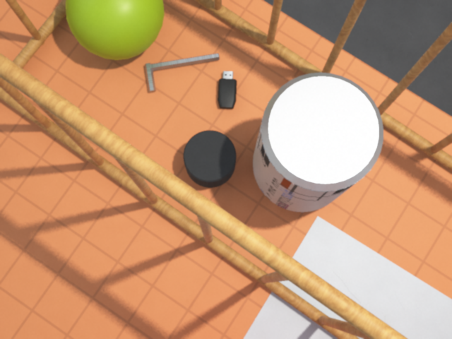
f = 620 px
**Question:** Is the width of the plug above 2.4 cm?
**Answer:** no

**Question:** Quick check: how far is the hex key near (x=174, y=63) from the can near (x=316, y=141) (cm)? Round it.
**Answer:** approximately 17 cm

**Question:** Can you estimate how wide the cylinder near (x=210, y=158) actually is (cm)? Round it.
**Answer:** approximately 4 cm

**Question:** How much does the plug measure along its longest side (cm)? Round it.
**Answer:** approximately 3 cm

**Question:** What would you say the width of the can near (x=316, y=141) is (cm)? Round it.
**Answer:** approximately 7 cm

